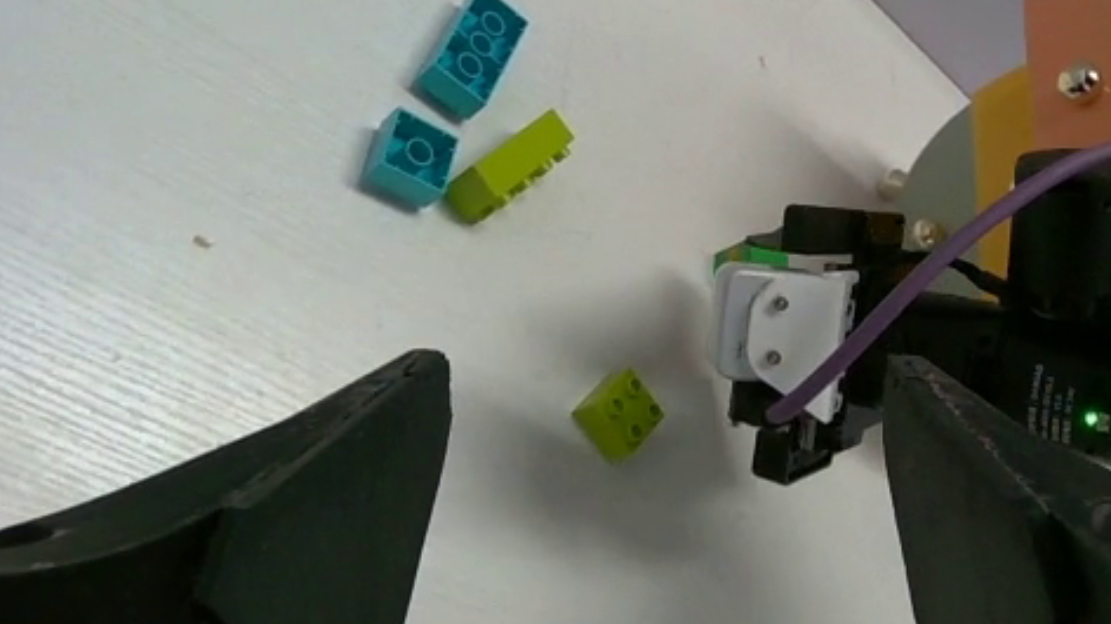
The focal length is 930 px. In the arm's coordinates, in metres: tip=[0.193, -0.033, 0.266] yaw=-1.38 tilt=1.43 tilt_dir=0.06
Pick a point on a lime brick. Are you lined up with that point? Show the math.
Lime brick: at (622, 413)
Where the gripper would land if lowered vertically: (159, 571)
Offset right in the picture ~ 0.177 m
Offset up in the picture ~ 0.094 m
Picture right, in the arm's axes = (cos(yaw), sin(yaw)) = (cos(-1.38), sin(-1.38)) = (0.190, -0.982)
Picture up, in the arm's axes = (-sin(yaw), cos(yaw)) = (0.982, 0.190)
Move = offset right * picture right + offset up * picture up = 0.177 * (0.190, -0.982) + 0.094 * (0.982, 0.190) = (0.126, -0.156) m
New position = tip + move = (0.193, -0.033) + (0.126, -0.156) = (0.319, -0.189) m
Distance to move = sqrt(0.126**2 + (-0.156)**2) = 0.201 m
Lined up (within 0.02 m)? 0.201 >= 0.02, so no
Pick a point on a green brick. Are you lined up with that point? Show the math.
Green brick: at (542, 144)
Where the gripper would land if lowered vertically: (159, 571)
Offset right in the picture ~ 0.109 m
Offset up in the picture ~ 0.212 m
Picture right, in the arm's axes = (cos(yaw), sin(yaw)) = (cos(-1.38), sin(-1.38)) = (0.190, -0.982)
Picture up, in the arm's axes = (-sin(yaw), cos(yaw)) = (0.982, 0.190)
Move = offset right * picture right + offset up * picture up = 0.109 * (0.190, -0.982) + 0.212 * (0.982, 0.190) = (0.229, -0.067) m
New position = tip + move = (0.193, -0.033) + (0.229, -0.067) = (0.422, -0.100) m
Distance to move = sqrt(0.229**2 + (-0.067)**2) = 0.239 m
Lined up (within 0.02 m)? 0.239 >= 0.02, so no
